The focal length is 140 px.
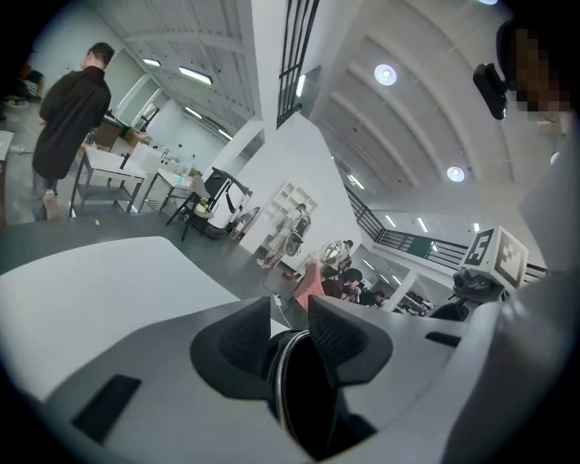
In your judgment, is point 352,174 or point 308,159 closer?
point 308,159

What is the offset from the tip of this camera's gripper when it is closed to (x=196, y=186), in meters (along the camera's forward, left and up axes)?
(1.523, 1.262, 0.624)

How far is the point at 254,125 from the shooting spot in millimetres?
2451

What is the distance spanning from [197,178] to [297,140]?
9.498ft

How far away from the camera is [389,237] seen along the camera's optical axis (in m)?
5.206

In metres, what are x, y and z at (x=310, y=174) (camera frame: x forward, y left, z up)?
(3.545, -0.607, 1.448)

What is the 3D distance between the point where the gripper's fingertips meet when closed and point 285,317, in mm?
2032

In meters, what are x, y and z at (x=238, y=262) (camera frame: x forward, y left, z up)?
(2.276, 0.856, -0.603)

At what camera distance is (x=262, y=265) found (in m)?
2.797

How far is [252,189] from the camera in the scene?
3431mm

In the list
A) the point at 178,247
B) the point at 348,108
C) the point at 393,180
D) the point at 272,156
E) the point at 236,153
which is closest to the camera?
the point at 178,247

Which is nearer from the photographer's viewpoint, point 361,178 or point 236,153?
point 236,153

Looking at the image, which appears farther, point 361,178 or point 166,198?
point 361,178

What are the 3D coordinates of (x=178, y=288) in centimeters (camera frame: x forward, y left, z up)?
(29.8, 30.0, -16.7)

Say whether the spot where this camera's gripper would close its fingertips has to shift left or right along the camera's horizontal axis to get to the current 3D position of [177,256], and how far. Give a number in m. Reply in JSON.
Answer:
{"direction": "left", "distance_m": 0.380}

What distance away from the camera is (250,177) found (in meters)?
3.399

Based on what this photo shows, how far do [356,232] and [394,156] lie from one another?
4.052 metres

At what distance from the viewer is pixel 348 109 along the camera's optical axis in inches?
166.57

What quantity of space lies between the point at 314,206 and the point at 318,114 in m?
4.957

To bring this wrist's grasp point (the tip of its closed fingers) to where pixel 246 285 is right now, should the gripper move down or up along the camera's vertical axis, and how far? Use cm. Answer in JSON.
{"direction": "down", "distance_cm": 79.4}

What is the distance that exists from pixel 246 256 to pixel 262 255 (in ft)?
2.357

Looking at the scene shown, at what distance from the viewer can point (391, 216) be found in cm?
692.8

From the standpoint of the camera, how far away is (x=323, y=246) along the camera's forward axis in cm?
382.5

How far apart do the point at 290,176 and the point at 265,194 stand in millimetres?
824

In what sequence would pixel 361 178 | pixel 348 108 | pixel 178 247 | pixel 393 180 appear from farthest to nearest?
pixel 361 178, pixel 393 180, pixel 348 108, pixel 178 247

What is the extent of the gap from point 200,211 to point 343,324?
6.531 feet

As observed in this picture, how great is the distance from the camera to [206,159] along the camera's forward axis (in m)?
5.476
